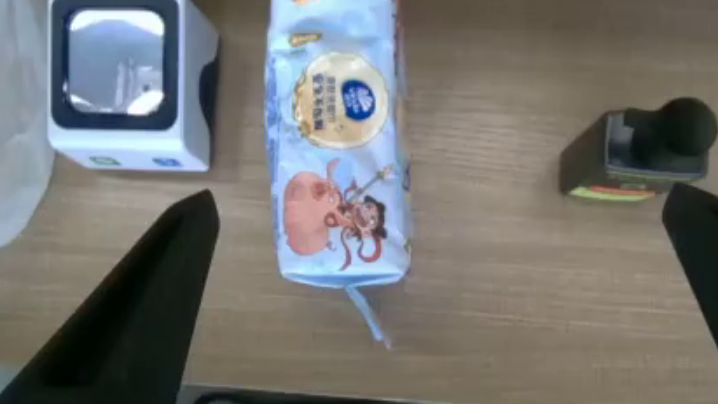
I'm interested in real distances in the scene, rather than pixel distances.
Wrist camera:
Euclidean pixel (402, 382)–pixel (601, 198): 19.8 cm
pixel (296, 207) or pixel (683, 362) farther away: Pixel (683, 362)
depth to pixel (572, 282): 40.6 cm
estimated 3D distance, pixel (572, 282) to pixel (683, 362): 9.8 cm
